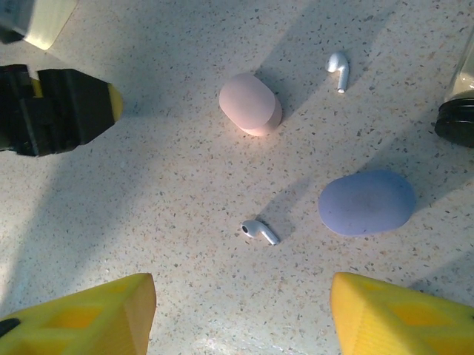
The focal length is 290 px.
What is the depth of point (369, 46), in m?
0.228
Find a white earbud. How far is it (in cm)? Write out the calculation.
Pixel: (258, 229)
Opposite edges: (241, 224), (278, 237)
Size in the image = sqrt((278 - 241)^2 + (237 - 224)^2) = 39 px
Real size: about 3.1 cm
Depth = focal length * real size / size in the image = 290 * 3.1 / 39 = 23.1 cm
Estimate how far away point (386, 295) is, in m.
0.072
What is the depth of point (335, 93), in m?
0.234
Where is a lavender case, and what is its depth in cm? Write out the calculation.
Pixel: (366, 202)
Opposite edges: (361, 172), (372, 233)
Size in the image = sqrt((372 - 361)^2 + (233 - 172)^2) = 62 px
Real size: about 4.0 cm
Depth = focal length * real size / size in the image = 290 * 4.0 / 62 = 18.7 cm
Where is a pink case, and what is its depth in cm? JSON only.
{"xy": [250, 103], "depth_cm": 23.9}
